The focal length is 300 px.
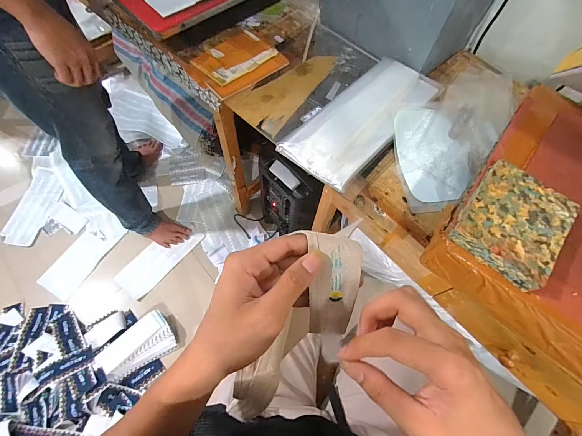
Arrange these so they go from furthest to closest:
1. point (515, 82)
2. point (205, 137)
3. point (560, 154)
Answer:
1. point (205, 137)
2. point (515, 82)
3. point (560, 154)

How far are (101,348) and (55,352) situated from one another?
5.95 inches

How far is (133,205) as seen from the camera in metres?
1.12

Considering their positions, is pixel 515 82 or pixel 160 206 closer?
pixel 515 82

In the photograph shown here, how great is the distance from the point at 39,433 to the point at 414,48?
154.4 centimetres

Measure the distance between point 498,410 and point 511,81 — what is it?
775 millimetres

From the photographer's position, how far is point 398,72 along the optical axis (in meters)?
0.65

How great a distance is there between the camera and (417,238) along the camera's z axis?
538 millimetres

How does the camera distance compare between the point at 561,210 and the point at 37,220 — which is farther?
the point at 37,220

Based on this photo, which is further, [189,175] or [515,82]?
[189,175]

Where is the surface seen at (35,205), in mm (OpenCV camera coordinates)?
(-1151, -56, 1351)

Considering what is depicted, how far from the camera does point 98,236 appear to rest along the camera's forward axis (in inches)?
50.74

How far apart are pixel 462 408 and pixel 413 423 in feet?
0.12

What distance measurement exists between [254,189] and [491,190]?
947 millimetres

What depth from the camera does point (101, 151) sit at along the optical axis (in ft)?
2.96

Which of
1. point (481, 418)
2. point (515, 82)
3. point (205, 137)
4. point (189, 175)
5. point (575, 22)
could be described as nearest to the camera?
point (481, 418)

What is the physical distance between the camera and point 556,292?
356 mm

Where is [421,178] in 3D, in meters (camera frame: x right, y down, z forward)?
(0.250, -0.076, 0.576)

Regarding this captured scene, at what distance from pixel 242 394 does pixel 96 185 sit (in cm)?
90.2

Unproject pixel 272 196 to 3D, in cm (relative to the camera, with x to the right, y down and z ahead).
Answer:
(-6.9, -7.9, 111.7)

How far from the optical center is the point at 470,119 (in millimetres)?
647

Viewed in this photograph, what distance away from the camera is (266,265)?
0.24 meters

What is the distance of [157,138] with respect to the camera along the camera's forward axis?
1.51m
